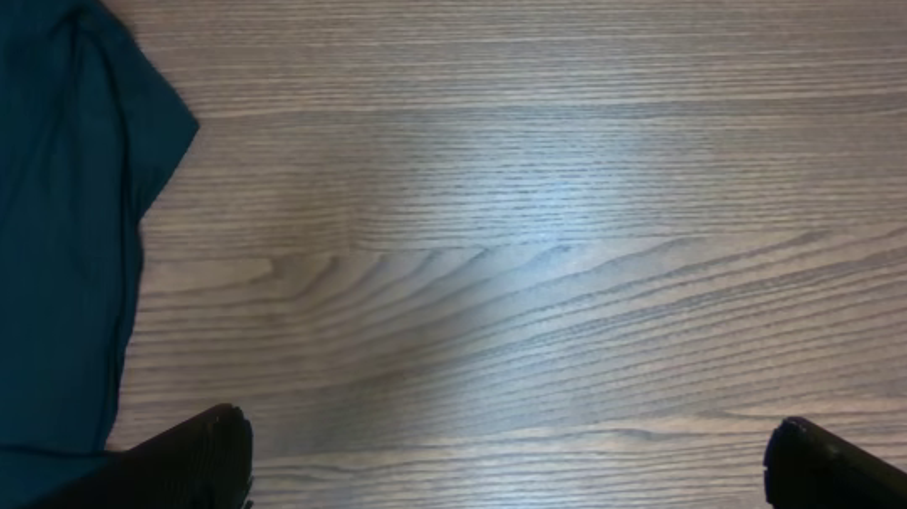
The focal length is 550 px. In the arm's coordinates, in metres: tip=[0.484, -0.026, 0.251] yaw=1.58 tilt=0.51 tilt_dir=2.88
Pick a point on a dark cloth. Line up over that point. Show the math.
Dark cloth: pixel (83, 121)
Where the gripper would land: (451, 307)
Gap right in the picture: about -0.205 m
Gap up in the picture: about 0.104 m
Picture right, in the arm's axes = (cos(yaw), sin(yaw)) = (cos(1.58), sin(1.58)) = (-0.009, 1.000)
Picture up, in the arm's axes = (-sin(yaw), cos(yaw)) = (-1.000, -0.009)
Move = gap right * picture right + gap up * picture up = -0.205 * (-0.009, 1.000) + 0.104 * (-1.000, -0.009) = (-0.102, -0.206) m
Goal = tip + move = (0.484, -0.026) + (-0.102, -0.206) = (0.382, -0.232) m
Distance to move = sqrt((-0.102)^2 + (-0.206)^2) = 0.230 m
Lined up to begin with (within 0.02 m)? 0.230 >= 0.02, so no
